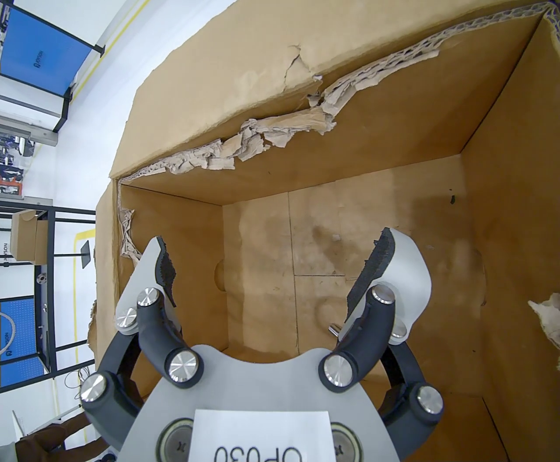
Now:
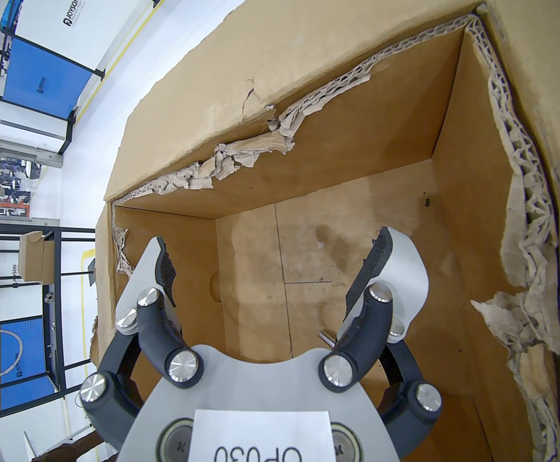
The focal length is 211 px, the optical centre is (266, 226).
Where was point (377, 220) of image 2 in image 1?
[398, 215]
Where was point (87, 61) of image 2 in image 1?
[86, 36]
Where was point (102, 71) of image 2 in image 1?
[102, 48]
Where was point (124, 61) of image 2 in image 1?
[125, 38]
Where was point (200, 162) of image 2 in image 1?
[223, 139]
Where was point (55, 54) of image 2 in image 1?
[54, 28]
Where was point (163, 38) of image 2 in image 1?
[167, 15]
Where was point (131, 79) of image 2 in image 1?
[132, 57]
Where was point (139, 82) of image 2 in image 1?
[140, 60]
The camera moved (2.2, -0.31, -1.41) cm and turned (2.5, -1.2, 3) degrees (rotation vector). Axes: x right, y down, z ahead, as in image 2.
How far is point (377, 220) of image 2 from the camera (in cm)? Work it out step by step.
Match in image 1: (398, 215)
Lens distortion: too large to triangulate
Estimated depth ≈ 21.9 cm
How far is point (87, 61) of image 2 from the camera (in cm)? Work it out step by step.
Match in image 1: (86, 36)
Lens distortion: too large to triangulate
Estimated depth ≈ 255.4 cm
